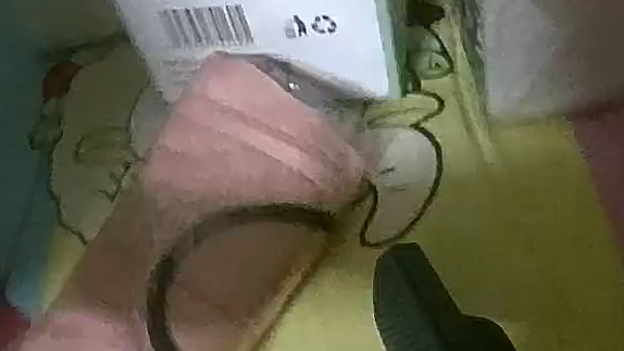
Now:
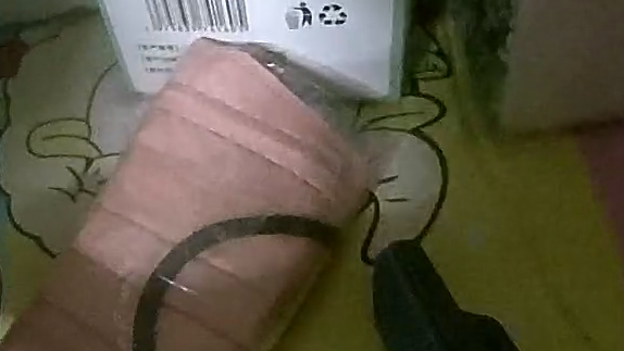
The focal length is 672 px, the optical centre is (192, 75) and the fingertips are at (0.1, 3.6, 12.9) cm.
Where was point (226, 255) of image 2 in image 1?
[229, 240]
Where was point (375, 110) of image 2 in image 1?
[378, 108]
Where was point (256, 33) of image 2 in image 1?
[260, 45]
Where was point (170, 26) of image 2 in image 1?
[186, 43]
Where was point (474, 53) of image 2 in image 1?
[466, 50]
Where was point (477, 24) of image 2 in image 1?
[463, 23]
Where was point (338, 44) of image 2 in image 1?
[333, 50]
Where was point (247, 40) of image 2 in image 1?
[254, 52]
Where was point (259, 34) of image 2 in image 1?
[263, 45]
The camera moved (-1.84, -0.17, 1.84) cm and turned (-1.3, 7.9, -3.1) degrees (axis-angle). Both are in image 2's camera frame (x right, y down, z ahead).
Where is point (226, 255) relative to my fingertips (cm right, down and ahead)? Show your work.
Same point in image 1: (229, 240)
Lens distortion: small
With the camera's turn undone = (229, 240) rotated by (1.3, -7.9, 3.1) degrees = (128, 224)
Shift in x = 128 - 226 = -98 px
Pixels from centre = 128 - 192 = -64 px
Depth = (focal length * move right - pixels from centre * move ahead) / shift = (672 * (-1.84) - (-64) * 1.84) / (-98) = (-1236.48 - (-117.76)) / (-98) = -1118.72 / (-98) = 11.4 cm
Right of the camera = (x - centre x) * depth / focal length = (226 - 192) * 11.4 / 672 = 0.6 cm
Down from the camera = (y - centre y) * depth / focal length = (255 - 75) * 11.4 / 672 = 3.1 cm
Offset = (right, down, depth) - fingertips = (0.6, 3.1, 11.4) - (0.1, 3.6, 12.9) = (0.5, -0.5, -1.5) cm
Between the fingers? yes
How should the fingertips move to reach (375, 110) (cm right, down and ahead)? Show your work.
Same point in image 1: (378, 108)
Lens distortion: small
With the camera's turn undone = (378, 108) rotated by (1.3, -7.9, 3.1) degrees = (280, 99)
Shift in x = 280 - 375 = -95 px
Pixels from centre = 280 - 192 = 88 px
Depth = (focal length * move right - pixels from centre * move ahead) / shift = (672 * (-1.84) - 88 * 1.84) / (-95) = (-1236.48 - 161.92) / (-95) = -1398.4 / (-95) = 14.7 cm
Right of the camera = (x - centre x) * depth / focal length = (375 - 192) * 14.7 / 672 = 4.0 cm
Down from the camera = (y - centre y) * depth / focal length = (110 - 75) * 14.7 / 672 = 0.8 cm
Offset = (right, down, depth) - fingertips = (4.0, 0.8, 14.7) - (0.1, 3.6, 12.9) = (3.9, -2.8, 1.8) cm
Between the fingers? no
